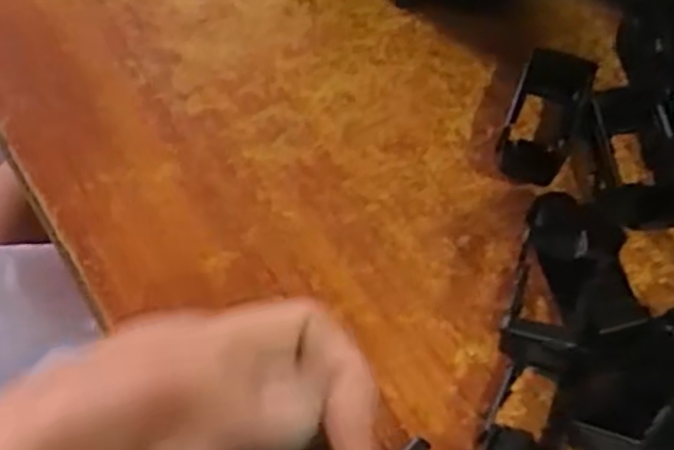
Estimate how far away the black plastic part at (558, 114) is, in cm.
29.0
